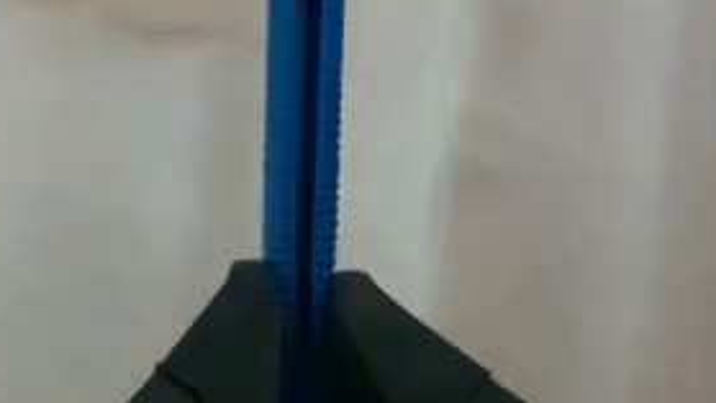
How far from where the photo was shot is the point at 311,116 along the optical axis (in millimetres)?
100

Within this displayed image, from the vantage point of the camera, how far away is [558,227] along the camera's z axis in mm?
170

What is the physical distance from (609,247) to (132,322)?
0.306 ft

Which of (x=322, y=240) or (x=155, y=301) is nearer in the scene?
(x=322, y=240)

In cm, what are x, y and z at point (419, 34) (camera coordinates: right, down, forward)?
(1.1, -3.3, 16.7)

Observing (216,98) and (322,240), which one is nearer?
(322,240)

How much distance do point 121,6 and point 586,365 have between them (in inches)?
4.41

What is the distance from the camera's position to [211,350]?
3.12 inches

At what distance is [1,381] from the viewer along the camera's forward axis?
14.0 centimetres

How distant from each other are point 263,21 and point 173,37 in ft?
0.058

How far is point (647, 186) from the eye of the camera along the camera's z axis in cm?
17.6

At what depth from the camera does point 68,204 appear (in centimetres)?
14.6

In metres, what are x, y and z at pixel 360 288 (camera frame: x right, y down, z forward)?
(0.000, 0.010, 0.101)

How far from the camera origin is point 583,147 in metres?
0.173

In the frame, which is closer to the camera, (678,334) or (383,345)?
(383,345)

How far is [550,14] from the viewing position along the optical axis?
0.573ft

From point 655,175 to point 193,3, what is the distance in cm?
9.8

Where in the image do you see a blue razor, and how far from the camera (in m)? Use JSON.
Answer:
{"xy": [296, 75], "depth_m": 0.100}
